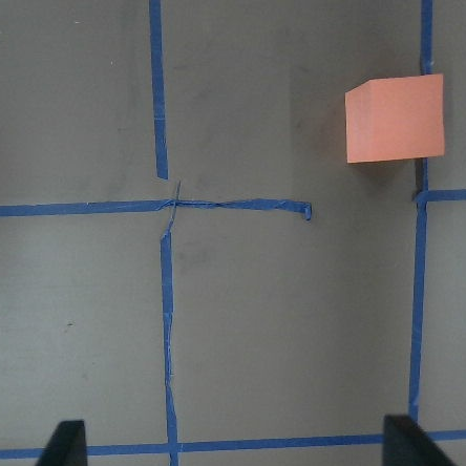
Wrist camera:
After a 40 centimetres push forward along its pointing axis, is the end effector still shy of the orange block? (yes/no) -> no
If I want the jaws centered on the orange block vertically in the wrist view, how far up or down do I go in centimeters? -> up by 14.2 centimetres
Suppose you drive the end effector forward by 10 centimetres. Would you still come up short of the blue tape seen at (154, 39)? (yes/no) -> yes
